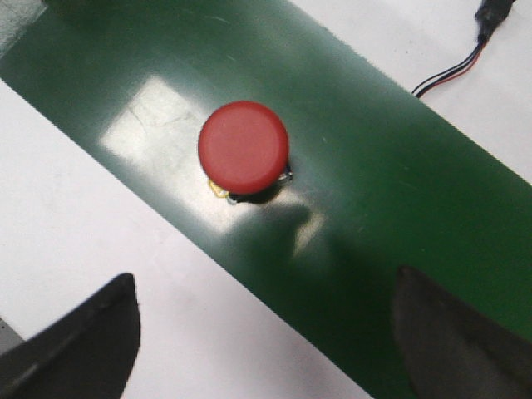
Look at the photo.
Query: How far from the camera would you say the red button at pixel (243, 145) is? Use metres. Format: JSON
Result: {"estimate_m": 0.150}
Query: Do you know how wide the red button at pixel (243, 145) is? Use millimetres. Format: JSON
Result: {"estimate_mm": 33}
